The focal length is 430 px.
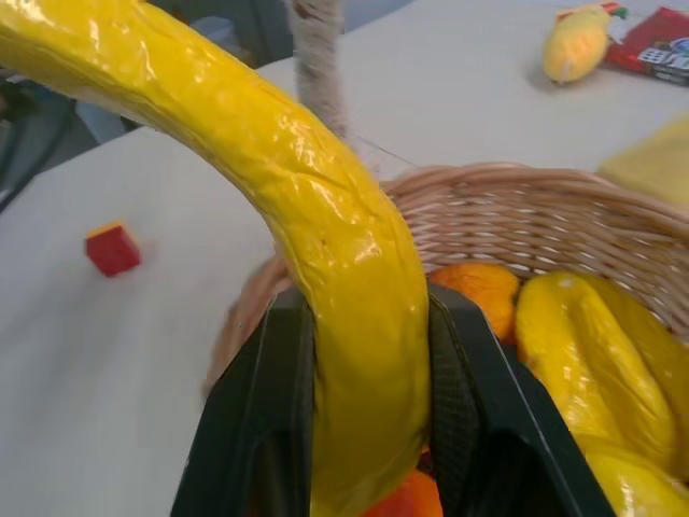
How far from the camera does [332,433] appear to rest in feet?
0.26

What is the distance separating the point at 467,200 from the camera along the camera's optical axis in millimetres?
216

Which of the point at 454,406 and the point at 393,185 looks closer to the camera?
the point at 454,406

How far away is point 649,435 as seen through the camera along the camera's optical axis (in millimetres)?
164

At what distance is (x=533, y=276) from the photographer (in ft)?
0.72

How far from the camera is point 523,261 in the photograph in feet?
0.73

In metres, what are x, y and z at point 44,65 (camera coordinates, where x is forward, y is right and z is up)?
(0.074, -0.052, 0.034)

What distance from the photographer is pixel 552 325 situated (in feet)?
0.63

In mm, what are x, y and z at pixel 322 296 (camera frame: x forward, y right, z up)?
(74, -3, -7)

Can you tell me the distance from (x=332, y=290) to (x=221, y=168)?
0.03m

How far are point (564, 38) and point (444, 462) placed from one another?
0.45 metres

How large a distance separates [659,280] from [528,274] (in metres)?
0.06

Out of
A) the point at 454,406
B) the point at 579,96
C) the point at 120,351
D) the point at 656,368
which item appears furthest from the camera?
the point at 579,96

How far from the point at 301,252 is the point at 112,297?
0.980 ft

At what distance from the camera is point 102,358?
0.28 metres

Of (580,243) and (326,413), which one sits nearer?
(326,413)

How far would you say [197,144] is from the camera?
78 mm

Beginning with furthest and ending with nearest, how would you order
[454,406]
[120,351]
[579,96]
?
[579,96], [120,351], [454,406]

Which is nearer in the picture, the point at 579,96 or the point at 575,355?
the point at 575,355

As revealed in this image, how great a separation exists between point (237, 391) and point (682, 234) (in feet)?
0.65

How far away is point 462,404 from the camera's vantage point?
0.210ft

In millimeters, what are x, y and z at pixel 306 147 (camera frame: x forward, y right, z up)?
(77, -6, 20)
